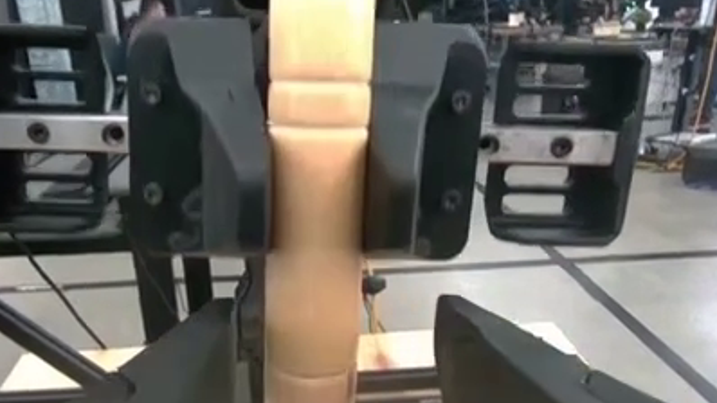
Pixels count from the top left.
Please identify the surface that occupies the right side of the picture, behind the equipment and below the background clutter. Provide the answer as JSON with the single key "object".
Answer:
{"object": "grey floor with dark lines"}
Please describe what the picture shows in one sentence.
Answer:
The picture shows a smooth, tan, vertical object with horizontal creases between black mechanical parts, in a workshop-like room with a grey floor.
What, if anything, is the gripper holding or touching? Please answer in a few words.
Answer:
A tan, column-like object with creases.
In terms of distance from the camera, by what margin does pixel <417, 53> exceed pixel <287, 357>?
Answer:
around 4.0 cm
